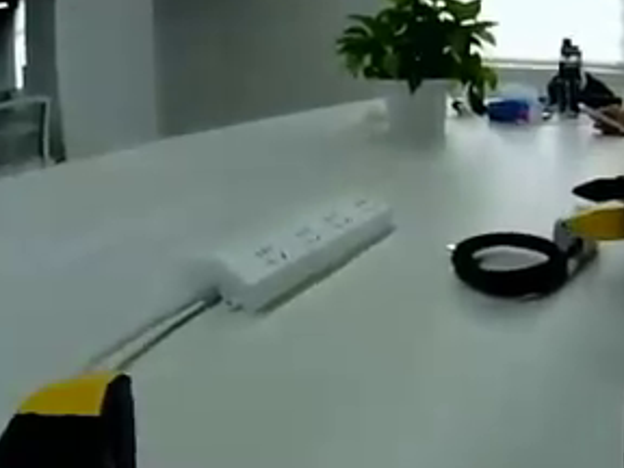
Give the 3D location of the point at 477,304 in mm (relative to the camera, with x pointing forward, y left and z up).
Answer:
(321, -120, -55)

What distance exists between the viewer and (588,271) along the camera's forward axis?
34.1cm

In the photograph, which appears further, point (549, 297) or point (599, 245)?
point (599, 245)

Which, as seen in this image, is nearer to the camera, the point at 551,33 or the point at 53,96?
the point at 551,33

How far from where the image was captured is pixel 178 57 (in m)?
3.445

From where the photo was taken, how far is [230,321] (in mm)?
317

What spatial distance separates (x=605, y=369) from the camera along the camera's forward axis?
0.230 m

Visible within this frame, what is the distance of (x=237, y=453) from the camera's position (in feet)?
0.679

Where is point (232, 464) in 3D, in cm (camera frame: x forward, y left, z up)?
(20.0, 4.0, -11.2)

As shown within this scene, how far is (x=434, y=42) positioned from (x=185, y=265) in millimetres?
760

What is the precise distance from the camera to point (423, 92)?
3.095ft

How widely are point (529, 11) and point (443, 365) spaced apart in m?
2.335

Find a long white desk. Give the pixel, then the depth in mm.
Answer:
(373,380), 255 mm

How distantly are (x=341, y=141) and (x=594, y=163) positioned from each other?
1.634 feet

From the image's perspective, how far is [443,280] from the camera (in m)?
0.358

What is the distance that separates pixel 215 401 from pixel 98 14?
3082mm

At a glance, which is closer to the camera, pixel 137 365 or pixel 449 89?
pixel 137 365

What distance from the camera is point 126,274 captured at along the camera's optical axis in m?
0.389
